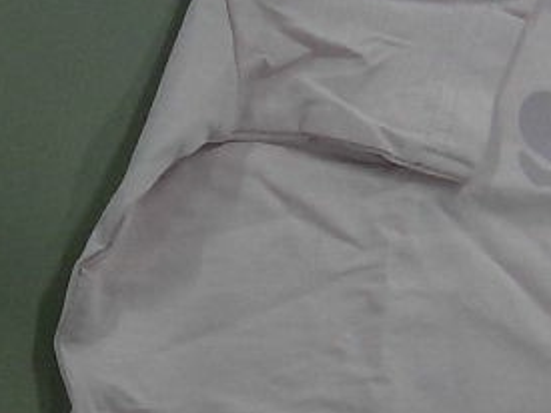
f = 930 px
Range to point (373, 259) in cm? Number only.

29.5

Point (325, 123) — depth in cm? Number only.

29.7

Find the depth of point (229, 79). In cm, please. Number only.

29.0

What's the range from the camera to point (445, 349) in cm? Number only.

29.6

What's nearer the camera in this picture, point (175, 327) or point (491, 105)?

point (175, 327)

